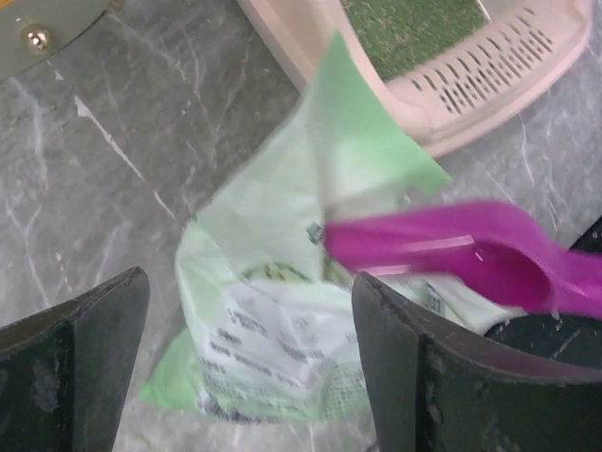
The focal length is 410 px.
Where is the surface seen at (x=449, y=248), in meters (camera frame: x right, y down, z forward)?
(0.073, 0.011, 0.209)

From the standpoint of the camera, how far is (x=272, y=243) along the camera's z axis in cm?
23.5

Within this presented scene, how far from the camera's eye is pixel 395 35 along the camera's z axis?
432mm

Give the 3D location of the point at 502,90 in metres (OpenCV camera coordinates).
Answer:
(0.168, -0.113, 0.353)

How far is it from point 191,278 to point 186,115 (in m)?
0.178

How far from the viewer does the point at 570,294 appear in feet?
0.622

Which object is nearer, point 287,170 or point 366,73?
point 287,170

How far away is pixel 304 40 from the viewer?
31.9cm

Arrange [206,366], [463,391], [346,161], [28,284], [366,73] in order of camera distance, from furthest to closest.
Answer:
[28,284] → [366,73] → [206,366] → [346,161] → [463,391]

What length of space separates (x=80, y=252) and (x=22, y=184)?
0.262 ft

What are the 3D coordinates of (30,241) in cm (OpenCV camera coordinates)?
(-23.7, 1.4, 33.5)

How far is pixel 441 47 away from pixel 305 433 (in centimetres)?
41.5

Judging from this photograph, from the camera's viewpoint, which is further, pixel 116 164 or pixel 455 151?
pixel 455 151

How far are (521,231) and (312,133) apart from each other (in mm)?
108

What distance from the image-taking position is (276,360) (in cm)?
26.2

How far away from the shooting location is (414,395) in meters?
0.089

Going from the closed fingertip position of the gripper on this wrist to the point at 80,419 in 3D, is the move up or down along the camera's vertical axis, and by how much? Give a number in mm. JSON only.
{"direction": "down", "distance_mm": 27}

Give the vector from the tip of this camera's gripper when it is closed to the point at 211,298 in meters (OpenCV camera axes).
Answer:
(-0.042, 0.031, 0.123)

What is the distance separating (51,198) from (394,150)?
11.64 inches

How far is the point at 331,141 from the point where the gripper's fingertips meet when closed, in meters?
0.104

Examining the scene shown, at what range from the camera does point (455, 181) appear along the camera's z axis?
0.441 metres

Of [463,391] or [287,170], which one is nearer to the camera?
[463,391]

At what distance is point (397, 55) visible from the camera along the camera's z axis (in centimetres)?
43.0

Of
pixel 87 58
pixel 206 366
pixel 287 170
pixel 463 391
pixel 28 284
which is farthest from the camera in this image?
pixel 87 58

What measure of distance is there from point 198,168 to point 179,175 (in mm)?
20

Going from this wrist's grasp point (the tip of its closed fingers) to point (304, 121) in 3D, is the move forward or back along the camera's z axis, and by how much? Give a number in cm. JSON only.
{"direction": "forward", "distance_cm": 4.2}

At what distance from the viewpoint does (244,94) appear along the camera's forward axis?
394 millimetres
